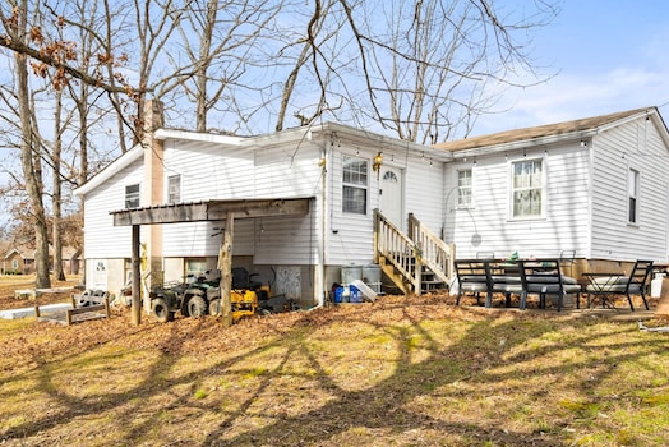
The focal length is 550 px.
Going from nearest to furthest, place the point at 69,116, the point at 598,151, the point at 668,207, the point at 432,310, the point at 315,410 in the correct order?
the point at 315,410 < the point at 432,310 < the point at 598,151 < the point at 668,207 < the point at 69,116

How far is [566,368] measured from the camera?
6317 millimetres

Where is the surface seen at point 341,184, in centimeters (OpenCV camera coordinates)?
(16, -87, 1238)

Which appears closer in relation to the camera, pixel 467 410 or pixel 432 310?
pixel 467 410

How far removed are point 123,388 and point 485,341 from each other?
4961 millimetres

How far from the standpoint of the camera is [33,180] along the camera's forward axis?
2162 cm

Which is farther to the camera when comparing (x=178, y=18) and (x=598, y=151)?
(x=178, y=18)

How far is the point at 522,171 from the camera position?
1349 centimetres

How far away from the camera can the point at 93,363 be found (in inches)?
354

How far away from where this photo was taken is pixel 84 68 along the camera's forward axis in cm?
809

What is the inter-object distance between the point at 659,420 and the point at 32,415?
659cm

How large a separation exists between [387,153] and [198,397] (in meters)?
8.33

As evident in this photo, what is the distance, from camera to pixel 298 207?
38.9 ft

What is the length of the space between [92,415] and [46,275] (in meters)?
17.2

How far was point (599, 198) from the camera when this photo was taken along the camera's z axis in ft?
41.2

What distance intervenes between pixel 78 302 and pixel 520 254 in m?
12.2

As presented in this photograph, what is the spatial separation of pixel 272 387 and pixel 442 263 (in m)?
7.04

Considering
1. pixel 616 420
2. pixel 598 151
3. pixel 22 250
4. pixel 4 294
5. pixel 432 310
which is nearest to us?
pixel 616 420

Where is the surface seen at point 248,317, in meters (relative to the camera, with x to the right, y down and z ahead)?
(-1.74, 1.90, 11.26)

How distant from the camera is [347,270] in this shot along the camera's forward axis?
40.9 feet

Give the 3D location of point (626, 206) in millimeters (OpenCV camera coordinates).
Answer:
(7238, -427, 13629)

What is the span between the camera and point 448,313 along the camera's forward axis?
963 cm

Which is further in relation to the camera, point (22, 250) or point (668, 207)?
point (22, 250)
